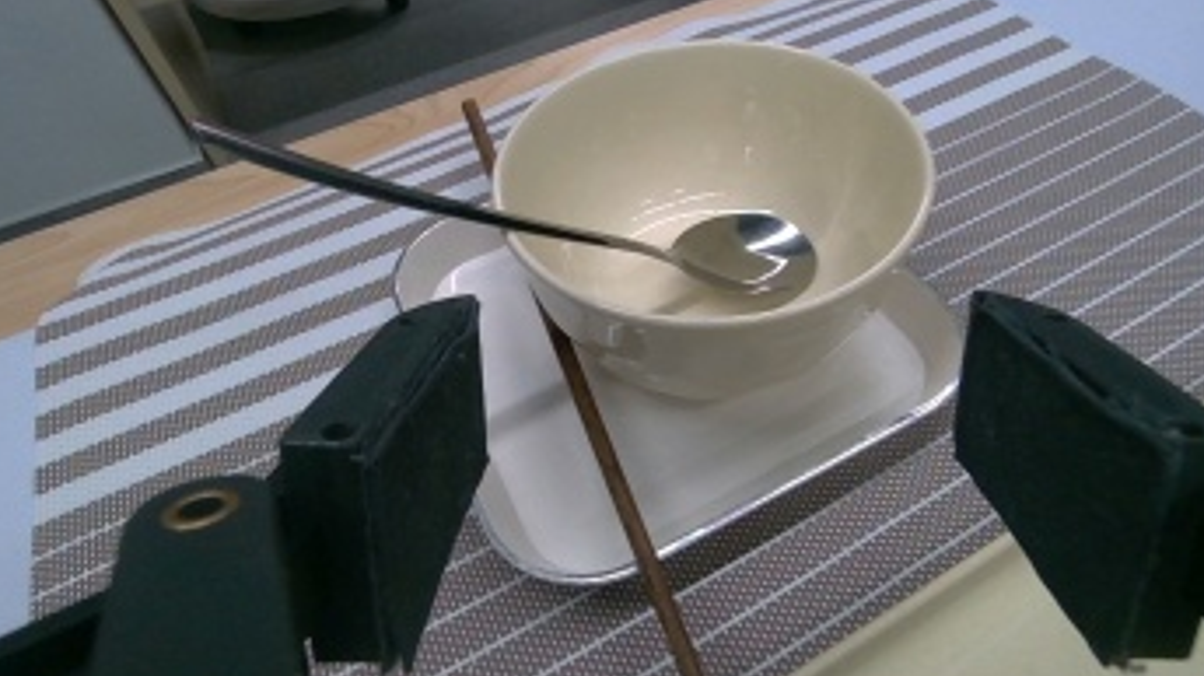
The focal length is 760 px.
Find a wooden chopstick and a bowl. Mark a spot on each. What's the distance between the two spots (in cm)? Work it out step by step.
Wooden chopstick: pixel (652, 572), depth: about 18.0 cm
Bowl: pixel (698, 131), depth: about 25.9 cm
Gap in the image plane: about 12.3 cm
Depth gap = 25.9 - 18.0 = 7.9 cm
Straight-line distance = sqrt(gap in the image plane^2 + depth gap^2) = sqrt(12.3^2 + 7.9^2) = 14.6 cm
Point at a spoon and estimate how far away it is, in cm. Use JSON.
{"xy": [743, 250], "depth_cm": 25.7}
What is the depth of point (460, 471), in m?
0.091
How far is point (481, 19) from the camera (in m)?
1.635
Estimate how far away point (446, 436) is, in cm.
8.6
